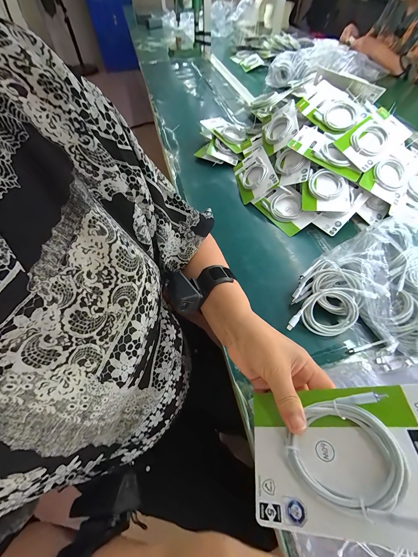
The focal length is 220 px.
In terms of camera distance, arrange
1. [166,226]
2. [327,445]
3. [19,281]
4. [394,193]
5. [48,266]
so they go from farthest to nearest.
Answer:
1. [394,193]
2. [166,226]
3. [327,445]
4. [48,266]
5. [19,281]

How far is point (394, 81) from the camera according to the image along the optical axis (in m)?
1.24

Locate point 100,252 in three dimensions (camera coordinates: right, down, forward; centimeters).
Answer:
(-9.6, -2.3, 19.8)

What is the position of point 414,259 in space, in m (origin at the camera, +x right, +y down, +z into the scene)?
(0.363, -0.034, 0.396)

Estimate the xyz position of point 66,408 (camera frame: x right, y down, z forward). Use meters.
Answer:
(-0.116, 0.106, 0.182)

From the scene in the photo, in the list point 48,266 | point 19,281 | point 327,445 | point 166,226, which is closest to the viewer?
point 19,281

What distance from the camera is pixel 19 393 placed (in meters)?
0.16

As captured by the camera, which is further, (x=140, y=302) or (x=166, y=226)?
(x=166, y=226)

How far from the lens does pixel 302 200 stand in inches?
21.21

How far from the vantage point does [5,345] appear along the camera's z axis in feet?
0.51

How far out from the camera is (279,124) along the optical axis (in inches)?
24.89

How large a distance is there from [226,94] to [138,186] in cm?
115.2

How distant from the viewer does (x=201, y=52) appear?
4.502 feet

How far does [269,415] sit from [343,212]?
0.48 m

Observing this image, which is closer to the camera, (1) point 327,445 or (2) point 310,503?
(2) point 310,503

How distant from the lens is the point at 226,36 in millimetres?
1614

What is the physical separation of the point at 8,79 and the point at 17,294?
141 mm

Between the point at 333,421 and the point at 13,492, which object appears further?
the point at 333,421

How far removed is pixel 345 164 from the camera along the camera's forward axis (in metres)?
0.53

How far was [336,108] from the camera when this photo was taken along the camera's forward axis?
578 mm

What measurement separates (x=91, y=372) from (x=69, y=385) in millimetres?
19

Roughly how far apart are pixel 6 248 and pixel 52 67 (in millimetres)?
139

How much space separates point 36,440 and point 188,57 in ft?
6.03
